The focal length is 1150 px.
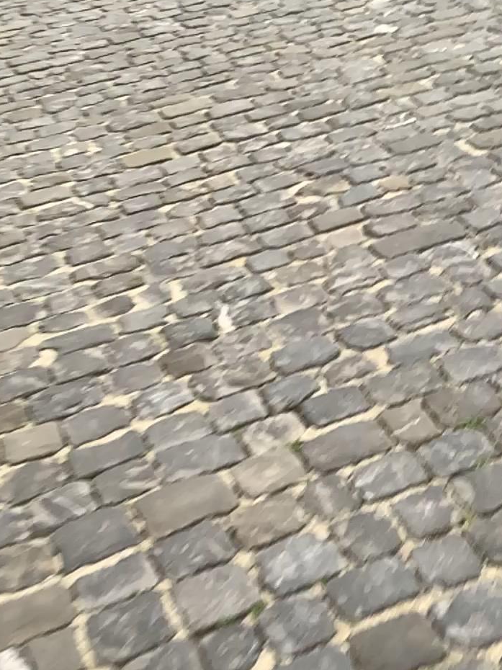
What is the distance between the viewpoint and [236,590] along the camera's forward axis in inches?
77.9

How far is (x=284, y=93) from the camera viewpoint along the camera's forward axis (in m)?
4.29

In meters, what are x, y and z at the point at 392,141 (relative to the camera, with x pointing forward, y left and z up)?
(3.66, -0.45, 0.62)

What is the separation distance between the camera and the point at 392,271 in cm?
286

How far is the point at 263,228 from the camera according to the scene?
322 centimetres

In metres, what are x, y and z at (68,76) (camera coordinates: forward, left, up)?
(5.00, 0.78, 1.11)

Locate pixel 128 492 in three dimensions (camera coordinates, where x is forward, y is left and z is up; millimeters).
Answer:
(2273, 238, -307)

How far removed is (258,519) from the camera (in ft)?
6.99

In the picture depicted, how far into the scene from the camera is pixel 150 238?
129 inches

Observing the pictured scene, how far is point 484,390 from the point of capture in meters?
2.36

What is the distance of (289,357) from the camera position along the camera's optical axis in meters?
2.59

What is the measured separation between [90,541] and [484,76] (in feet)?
8.53

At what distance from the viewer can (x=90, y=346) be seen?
2.79 meters
